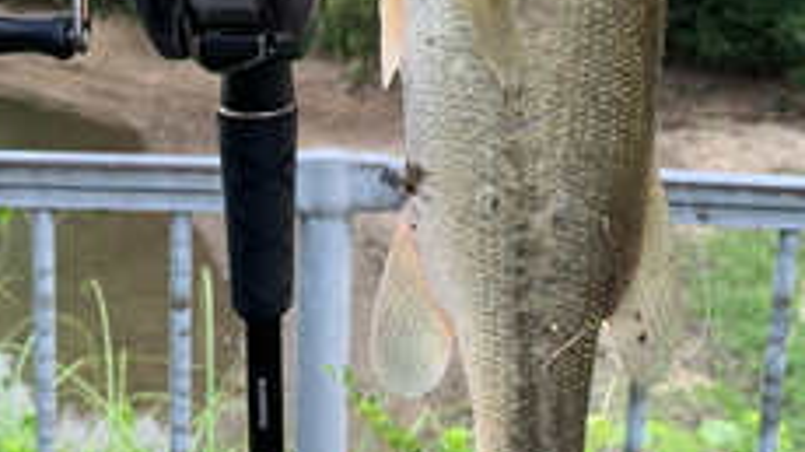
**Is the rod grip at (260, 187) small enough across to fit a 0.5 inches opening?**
No

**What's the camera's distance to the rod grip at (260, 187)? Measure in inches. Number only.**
22.4

